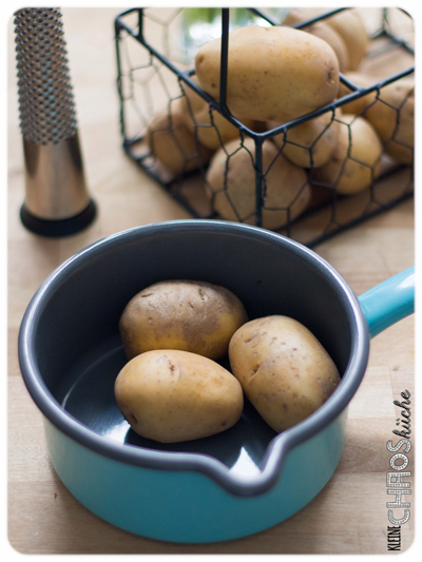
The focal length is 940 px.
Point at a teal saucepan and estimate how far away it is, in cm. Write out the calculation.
Pixel: (228, 458)
Endpoints: (48, 429), (411, 306)
Apparent size = √((411 − 48)² + (429 − 306)²) = 383 px
Real size ≈ 22.5 cm
Depth = focal length × real size ÷ apparent size = 940 × 22.5 ÷ 383 = 55.2 cm
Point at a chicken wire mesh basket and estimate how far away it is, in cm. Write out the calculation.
Pixel: (267, 150)
Endpoints: (119, 89), (413, 162)
Apparent size = √((413 − 119)² + (162 − 89)²) = 303 px
Real size ≈ 23.0 cm
Depth = focal length × real size ÷ apparent size = 940 × 23.0 ÷ 303 = 71.4 cm
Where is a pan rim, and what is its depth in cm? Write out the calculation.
Pixel: (198, 460)
Endpoints: (21, 355), (360, 378)
Apparent size = √((360 − 21)² + (378 − 355)²) = 340 px
Real size ≈ 17.4 cm
Depth = focal length × real size ÷ apparent size = 940 × 17.4 ÷ 340 = 48.1 cm
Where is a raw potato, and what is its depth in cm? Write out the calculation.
Pixel: (271, 72)
Endpoints: (195, 66), (338, 77)
Apparent size = √((338 − 195)² + (77 − 66)²) = 143 px
Real size ≈ 9.4 cm
Depth = focal length × real size ÷ apparent size = 940 × 9.4 ÷ 143 = 61.8 cm
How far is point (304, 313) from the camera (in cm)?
58.9
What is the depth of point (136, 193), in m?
0.754
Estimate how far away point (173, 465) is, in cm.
46.6
